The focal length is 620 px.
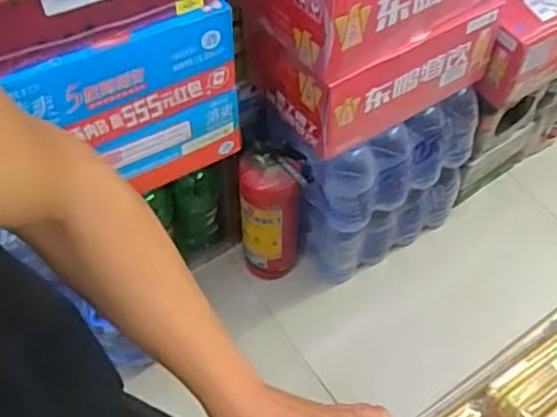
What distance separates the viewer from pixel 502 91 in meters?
1.264

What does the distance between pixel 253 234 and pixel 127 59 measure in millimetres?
616

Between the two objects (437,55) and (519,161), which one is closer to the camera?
(437,55)

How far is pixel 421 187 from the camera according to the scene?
138.4cm

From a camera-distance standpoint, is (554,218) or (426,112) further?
(554,218)

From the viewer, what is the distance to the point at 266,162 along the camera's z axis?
4.056 ft

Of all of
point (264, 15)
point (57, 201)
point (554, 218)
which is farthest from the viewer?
point (554, 218)

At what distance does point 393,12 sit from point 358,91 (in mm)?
148

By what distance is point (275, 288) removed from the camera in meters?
1.552

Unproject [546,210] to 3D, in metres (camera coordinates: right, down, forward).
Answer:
(0.774, 0.005, 1.734)

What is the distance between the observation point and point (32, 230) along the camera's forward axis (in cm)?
39.6

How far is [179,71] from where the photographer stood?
0.921m

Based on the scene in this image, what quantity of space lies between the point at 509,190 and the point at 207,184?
929 millimetres

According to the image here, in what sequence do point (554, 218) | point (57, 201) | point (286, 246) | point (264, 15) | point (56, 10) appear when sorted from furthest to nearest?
point (554, 218) > point (286, 246) > point (264, 15) > point (56, 10) > point (57, 201)

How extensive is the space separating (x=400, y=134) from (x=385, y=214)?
218 mm

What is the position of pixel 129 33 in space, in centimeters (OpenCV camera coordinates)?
(-19.9, -23.4, 83.9)

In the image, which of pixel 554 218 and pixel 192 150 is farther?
pixel 554 218

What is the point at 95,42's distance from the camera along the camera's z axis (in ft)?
2.697

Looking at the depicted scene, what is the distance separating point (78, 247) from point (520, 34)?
1020 millimetres

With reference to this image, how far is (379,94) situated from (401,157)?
205 millimetres

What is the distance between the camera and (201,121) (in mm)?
1022

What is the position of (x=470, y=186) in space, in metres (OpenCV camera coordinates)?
(0.520, -0.061, 1.637)

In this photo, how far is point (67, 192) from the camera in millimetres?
371
